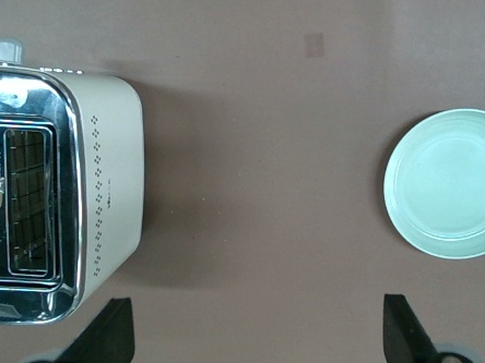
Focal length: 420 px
Tell me how far the end effector's fingertips are from the toaster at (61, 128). I estimate 30.0 centimeters.
